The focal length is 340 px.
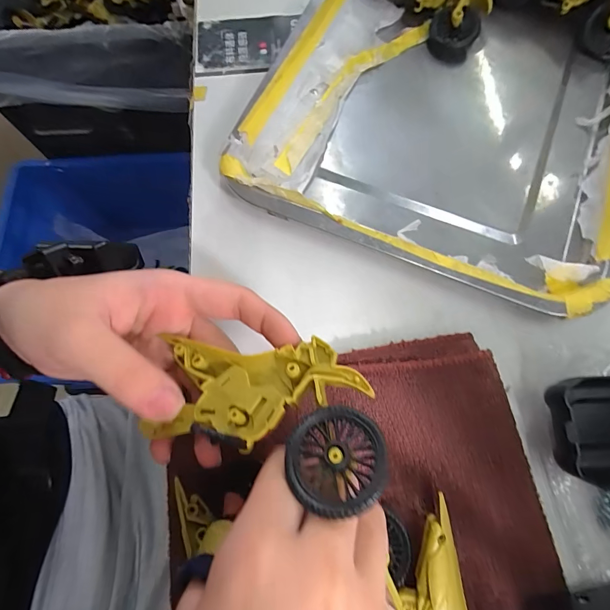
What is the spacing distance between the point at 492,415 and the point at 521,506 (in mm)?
46

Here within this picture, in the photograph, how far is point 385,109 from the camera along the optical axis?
0.275 metres

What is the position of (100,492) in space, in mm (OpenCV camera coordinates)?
(-180, 164, 301)

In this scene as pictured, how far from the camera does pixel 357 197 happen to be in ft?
0.820

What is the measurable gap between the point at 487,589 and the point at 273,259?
22.5cm

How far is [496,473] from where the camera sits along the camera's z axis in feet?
0.602

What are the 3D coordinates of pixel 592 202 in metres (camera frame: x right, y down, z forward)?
(0.194, -0.069, 0.231)

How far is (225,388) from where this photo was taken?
0.155 m

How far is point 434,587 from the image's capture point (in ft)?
0.507

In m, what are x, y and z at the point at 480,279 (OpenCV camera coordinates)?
(0.105, -0.015, 0.205)

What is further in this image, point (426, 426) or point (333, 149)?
point (333, 149)

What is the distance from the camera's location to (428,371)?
0.199m

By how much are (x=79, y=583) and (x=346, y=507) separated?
275 millimetres

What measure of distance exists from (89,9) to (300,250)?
58.7 centimetres

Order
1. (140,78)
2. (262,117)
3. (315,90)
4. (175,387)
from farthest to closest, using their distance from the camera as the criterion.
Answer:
(140,78) → (315,90) → (262,117) → (175,387)

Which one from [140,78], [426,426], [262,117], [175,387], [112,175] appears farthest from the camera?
[112,175]

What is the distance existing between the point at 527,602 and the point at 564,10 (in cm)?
41.7

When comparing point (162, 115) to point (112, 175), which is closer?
point (162, 115)

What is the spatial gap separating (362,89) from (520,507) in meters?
0.300

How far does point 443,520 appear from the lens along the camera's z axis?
165 mm

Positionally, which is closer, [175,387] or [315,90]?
[175,387]

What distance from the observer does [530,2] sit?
0.287 meters

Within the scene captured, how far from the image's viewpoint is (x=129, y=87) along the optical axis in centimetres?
48.6
